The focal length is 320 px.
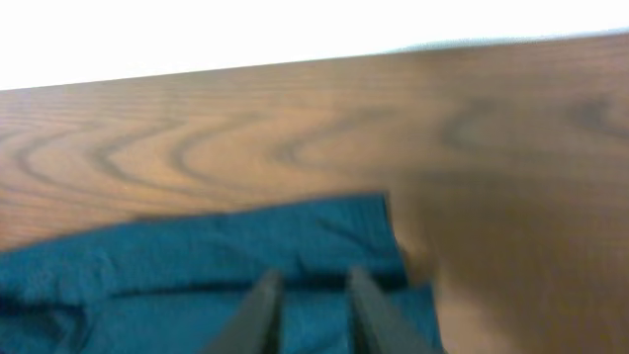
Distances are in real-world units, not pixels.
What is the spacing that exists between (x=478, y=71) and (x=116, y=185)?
339 mm

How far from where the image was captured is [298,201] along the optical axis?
0.252 metres

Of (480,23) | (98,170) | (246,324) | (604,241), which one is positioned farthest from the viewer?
(98,170)

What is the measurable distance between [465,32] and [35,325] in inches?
16.67

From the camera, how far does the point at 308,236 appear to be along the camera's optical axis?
0.238 meters

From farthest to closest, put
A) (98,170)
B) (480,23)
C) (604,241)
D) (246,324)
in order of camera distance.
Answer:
1. (98,170)
2. (480,23)
3. (604,241)
4. (246,324)

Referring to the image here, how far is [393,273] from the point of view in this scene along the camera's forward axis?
21.5 centimetres

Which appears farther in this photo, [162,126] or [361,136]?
[162,126]

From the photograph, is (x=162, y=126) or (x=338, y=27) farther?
(x=162, y=126)

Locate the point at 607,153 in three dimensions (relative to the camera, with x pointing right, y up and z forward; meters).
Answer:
(0.197, 0.016, 0.214)

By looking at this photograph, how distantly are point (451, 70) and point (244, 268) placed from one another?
0.230 meters

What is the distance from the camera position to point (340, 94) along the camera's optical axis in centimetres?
28.3

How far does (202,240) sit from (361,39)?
0.216m

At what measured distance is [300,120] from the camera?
0.282 m

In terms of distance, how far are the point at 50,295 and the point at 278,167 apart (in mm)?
221

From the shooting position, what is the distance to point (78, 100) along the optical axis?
1.205ft

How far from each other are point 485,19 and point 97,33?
0.337 m

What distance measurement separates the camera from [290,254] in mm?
236

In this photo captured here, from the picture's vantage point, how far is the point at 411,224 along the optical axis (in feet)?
0.741

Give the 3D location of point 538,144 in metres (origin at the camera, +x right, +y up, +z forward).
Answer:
(0.159, 0.023, 0.227)

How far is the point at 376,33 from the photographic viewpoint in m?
0.269

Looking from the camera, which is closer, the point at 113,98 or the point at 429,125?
the point at 429,125

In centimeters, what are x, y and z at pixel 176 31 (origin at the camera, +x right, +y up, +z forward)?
(-12.3, 13.0, 28.4)
